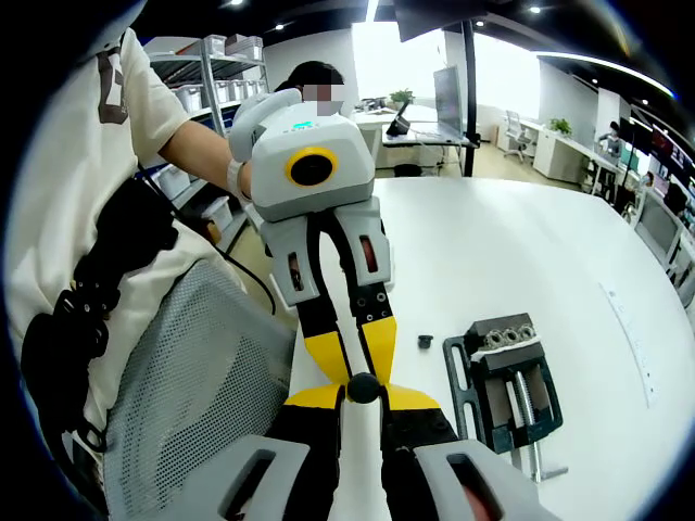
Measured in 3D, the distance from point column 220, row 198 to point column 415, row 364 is 7 feet.
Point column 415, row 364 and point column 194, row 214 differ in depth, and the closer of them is point column 415, row 364.
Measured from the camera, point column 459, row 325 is 1 foot away.
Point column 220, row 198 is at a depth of 6 feet.
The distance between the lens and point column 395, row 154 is 9 feet.
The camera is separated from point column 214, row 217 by 5 feet.
